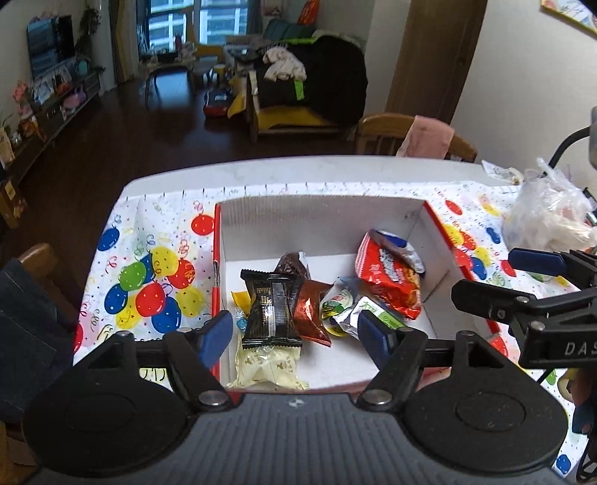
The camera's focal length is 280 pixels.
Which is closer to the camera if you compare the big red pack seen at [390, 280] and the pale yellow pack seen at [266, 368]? pale yellow pack
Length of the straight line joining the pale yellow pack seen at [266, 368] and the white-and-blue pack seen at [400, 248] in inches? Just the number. 8.8
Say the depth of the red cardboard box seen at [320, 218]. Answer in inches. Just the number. 14.0
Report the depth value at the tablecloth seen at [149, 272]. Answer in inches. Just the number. 14.1
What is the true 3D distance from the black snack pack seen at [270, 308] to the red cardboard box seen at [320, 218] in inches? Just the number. 5.8
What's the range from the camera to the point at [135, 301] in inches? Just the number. 12.7
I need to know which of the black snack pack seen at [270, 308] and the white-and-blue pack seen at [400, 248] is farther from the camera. white-and-blue pack
